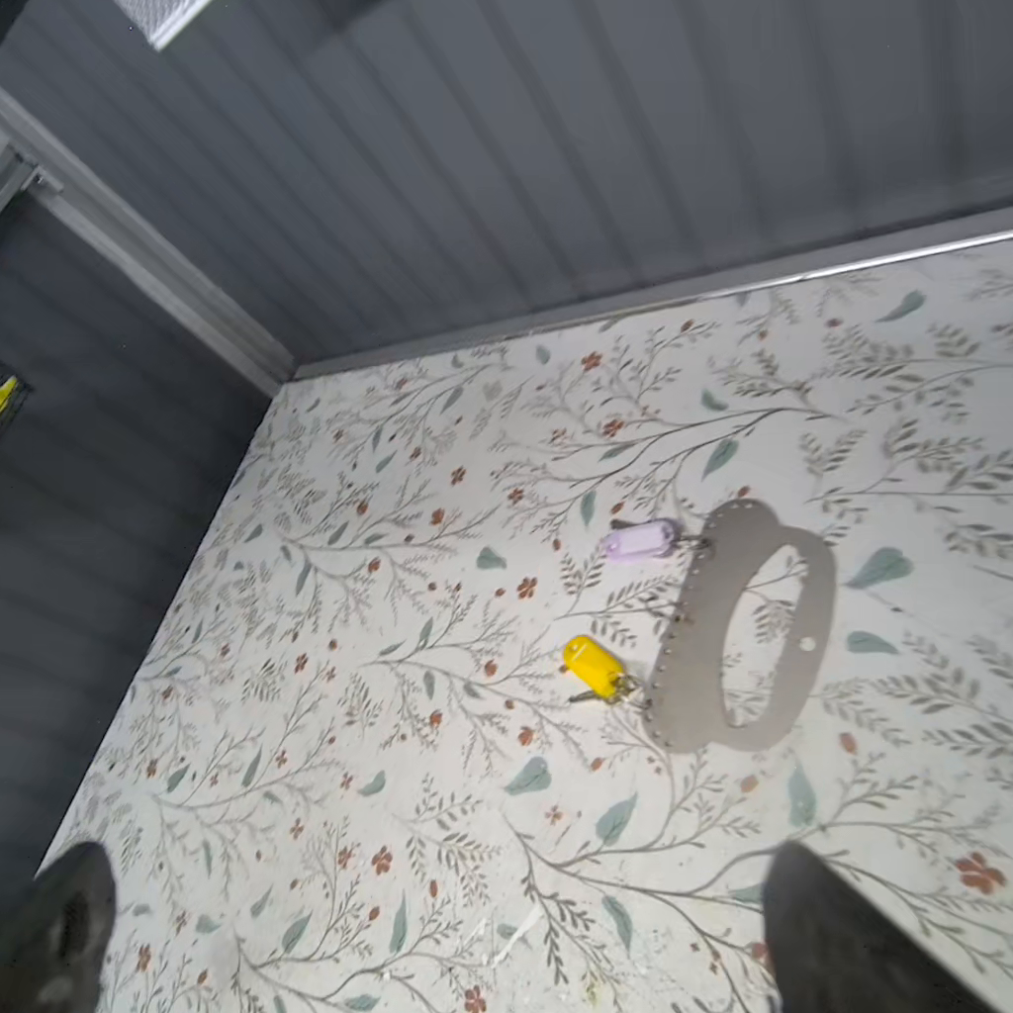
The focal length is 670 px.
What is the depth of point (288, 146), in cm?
60.6
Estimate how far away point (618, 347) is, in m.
0.55
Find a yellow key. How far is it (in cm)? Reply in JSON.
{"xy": [596, 666], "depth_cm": 41.5}
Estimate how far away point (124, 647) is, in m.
0.83
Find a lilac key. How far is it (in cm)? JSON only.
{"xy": [640, 542], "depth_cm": 44.4}
